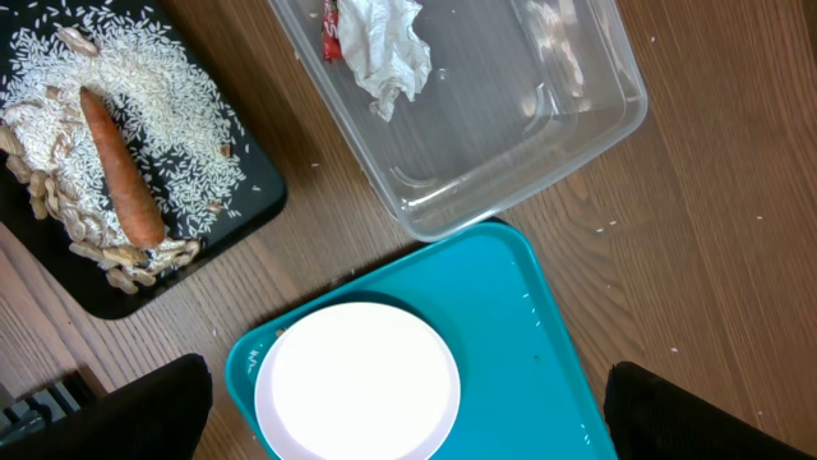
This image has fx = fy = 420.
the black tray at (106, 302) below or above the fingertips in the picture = above
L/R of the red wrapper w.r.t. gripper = left
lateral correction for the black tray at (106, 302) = left
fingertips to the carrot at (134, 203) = 30.5 centimetres
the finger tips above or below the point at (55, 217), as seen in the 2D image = below
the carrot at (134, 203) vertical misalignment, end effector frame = 4.6 centimetres down
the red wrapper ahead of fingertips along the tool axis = 27.7 centimetres
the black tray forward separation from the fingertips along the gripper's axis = 20.5 centimetres
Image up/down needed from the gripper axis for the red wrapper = up
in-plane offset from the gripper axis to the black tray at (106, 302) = 24.9 centimetres to the left, 12.8 centimetres down
